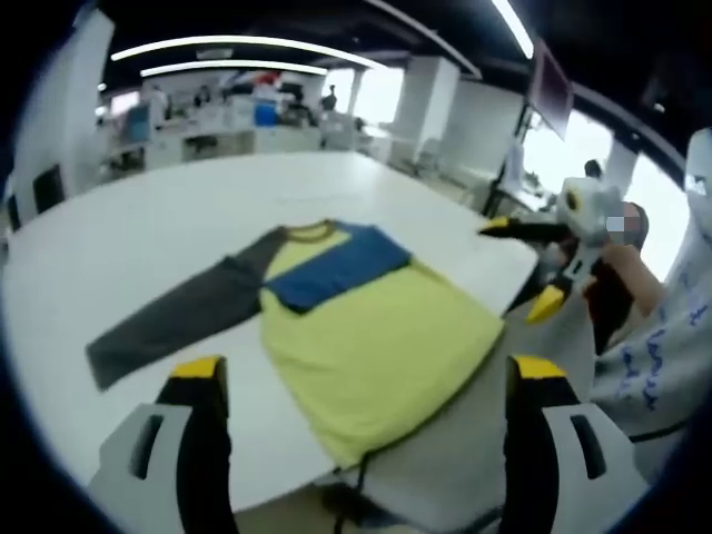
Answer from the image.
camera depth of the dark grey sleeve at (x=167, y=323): 240 mm.
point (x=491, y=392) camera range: 264 mm.
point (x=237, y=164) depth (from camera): 844 mm.
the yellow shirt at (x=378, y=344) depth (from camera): 314 mm.
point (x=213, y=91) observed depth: 3668 mm.
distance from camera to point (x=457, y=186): 4696 mm.
